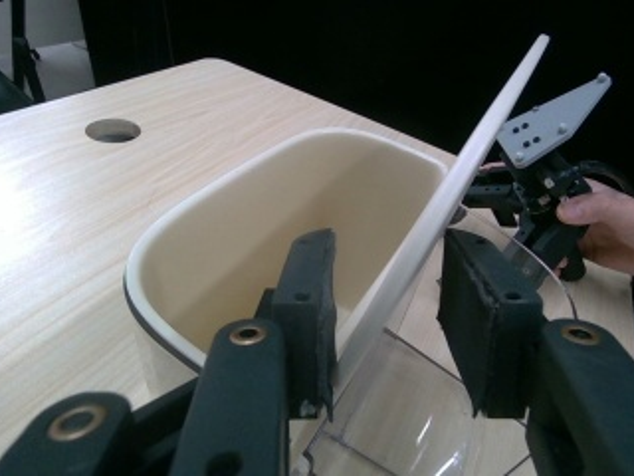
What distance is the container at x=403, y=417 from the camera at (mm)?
259 mm.
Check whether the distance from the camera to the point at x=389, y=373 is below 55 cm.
Yes.
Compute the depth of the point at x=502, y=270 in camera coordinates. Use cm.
8.2 cm.
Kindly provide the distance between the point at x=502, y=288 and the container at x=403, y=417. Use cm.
21.0 cm.
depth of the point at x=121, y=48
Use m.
1.564 m.
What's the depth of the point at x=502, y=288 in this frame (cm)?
7.6 cm.
